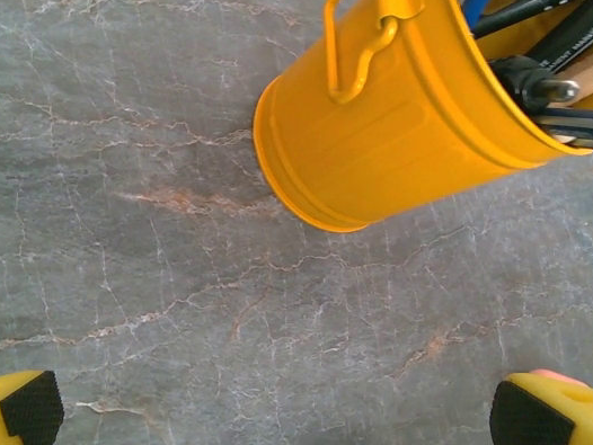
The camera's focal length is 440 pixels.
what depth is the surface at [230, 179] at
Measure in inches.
8.0 inches
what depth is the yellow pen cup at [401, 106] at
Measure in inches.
5.7 inches
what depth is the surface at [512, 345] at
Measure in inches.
11.5 inches
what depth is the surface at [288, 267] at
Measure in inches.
8.3 inches
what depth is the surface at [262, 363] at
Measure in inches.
7.5 inches
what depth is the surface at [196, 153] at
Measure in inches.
7.7 inches
